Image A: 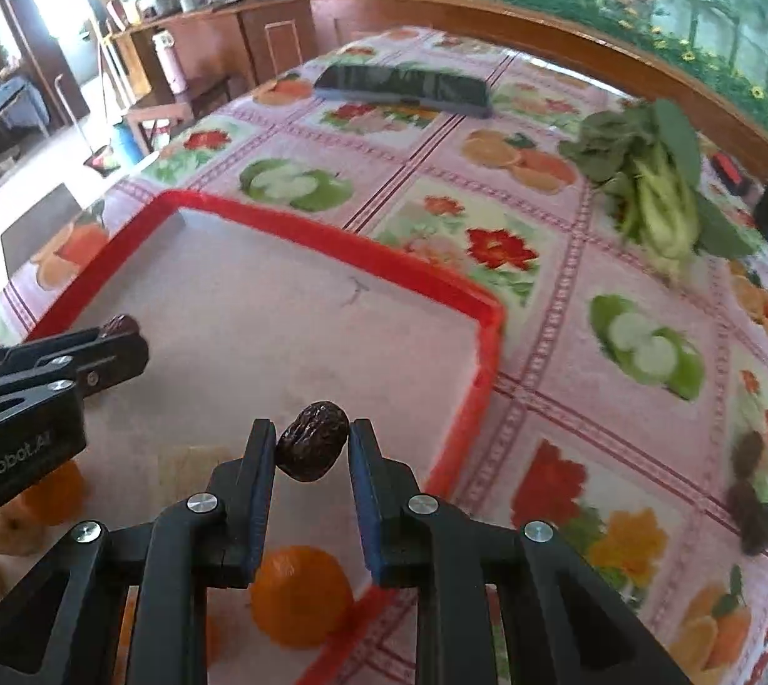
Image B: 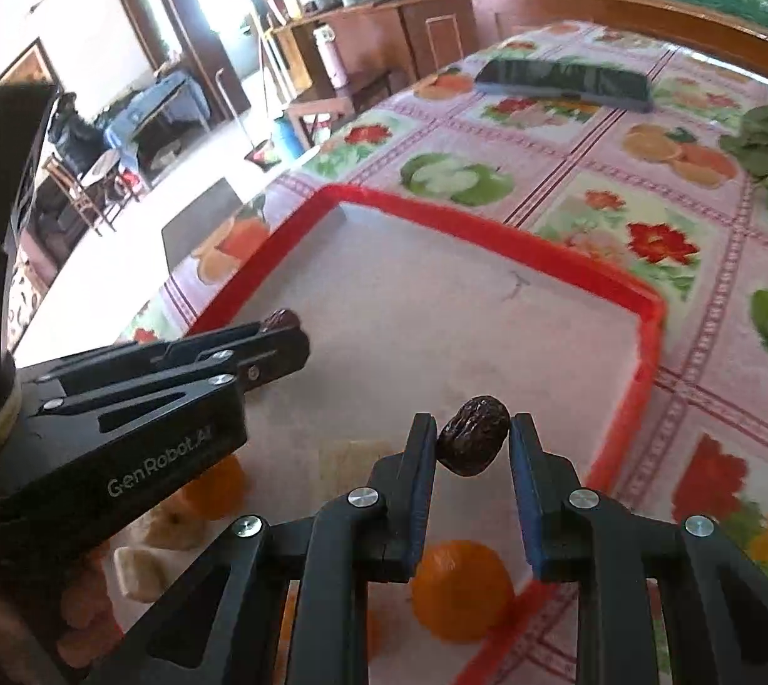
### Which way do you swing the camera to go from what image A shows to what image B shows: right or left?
left

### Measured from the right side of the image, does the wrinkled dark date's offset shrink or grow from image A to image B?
shrink

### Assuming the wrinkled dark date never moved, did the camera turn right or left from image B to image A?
right

